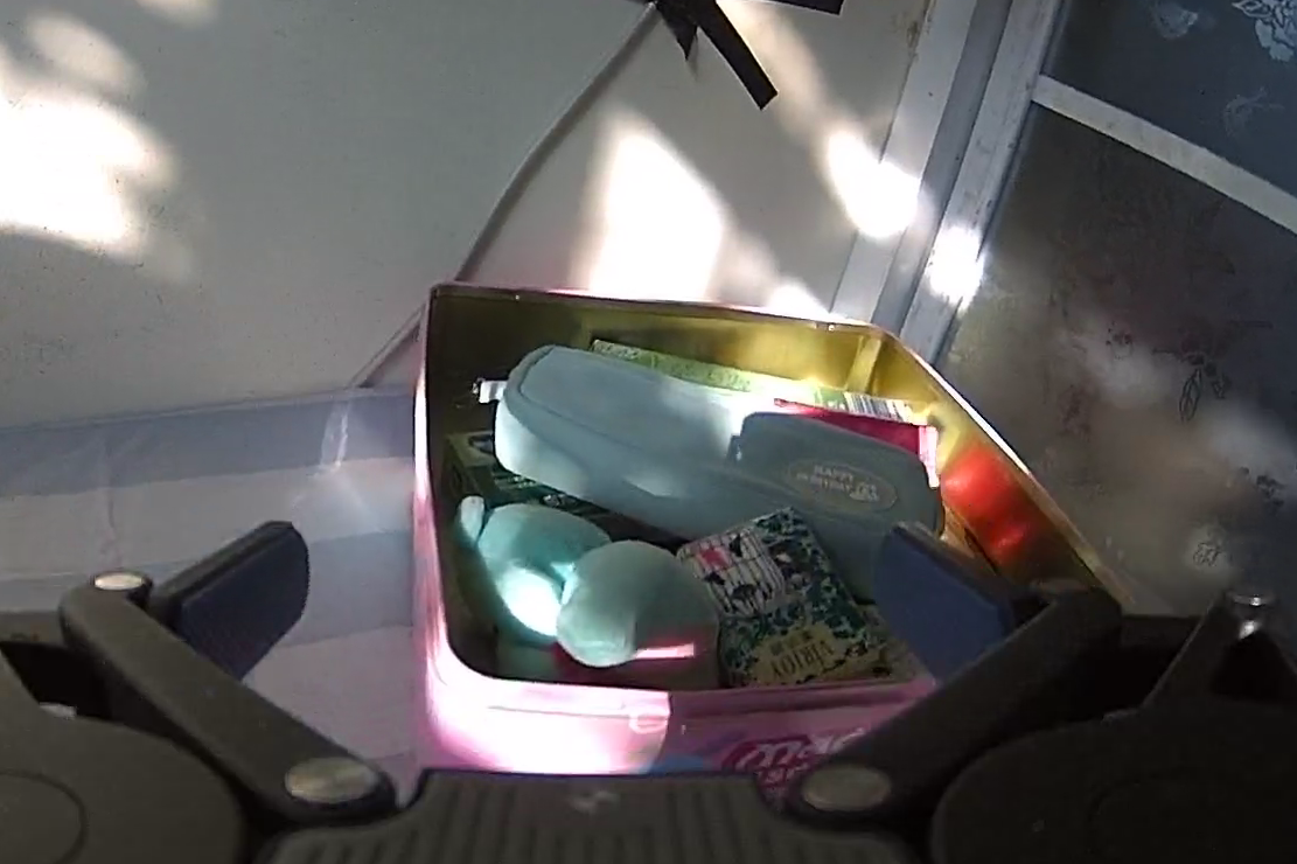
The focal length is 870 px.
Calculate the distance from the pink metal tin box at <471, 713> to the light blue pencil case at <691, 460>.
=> 17.6 centimetres
